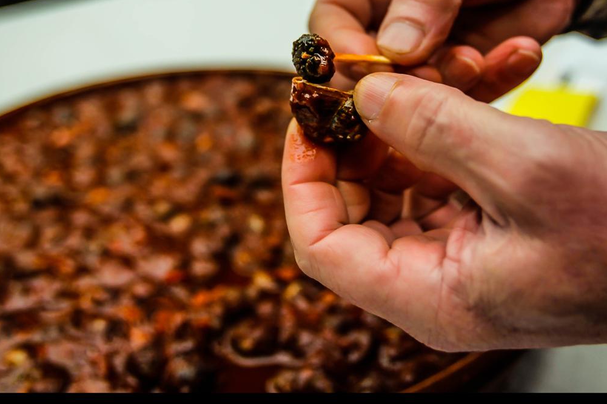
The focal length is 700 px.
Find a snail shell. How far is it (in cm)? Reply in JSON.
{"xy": [325, 113], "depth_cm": 25.7}
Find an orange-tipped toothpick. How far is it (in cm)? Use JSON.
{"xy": [363, 58], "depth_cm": 29.0}
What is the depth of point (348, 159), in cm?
27.9
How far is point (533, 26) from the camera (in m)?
0.387
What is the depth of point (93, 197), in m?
0.393
